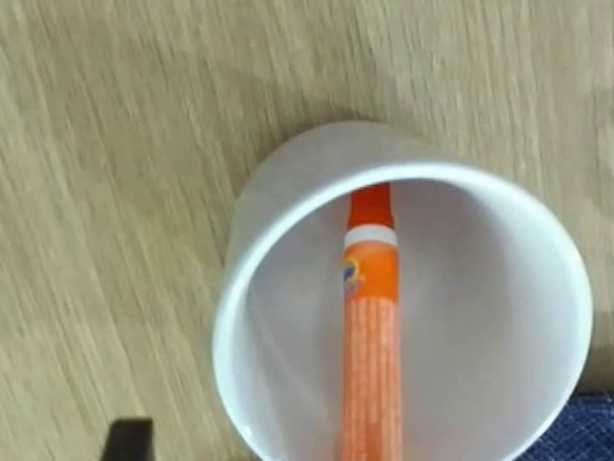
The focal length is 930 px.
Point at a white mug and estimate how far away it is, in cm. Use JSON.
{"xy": [491, 266], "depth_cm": 26.3}
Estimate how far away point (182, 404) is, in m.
0.34
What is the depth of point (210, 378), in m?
0.33
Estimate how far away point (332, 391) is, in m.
0.28
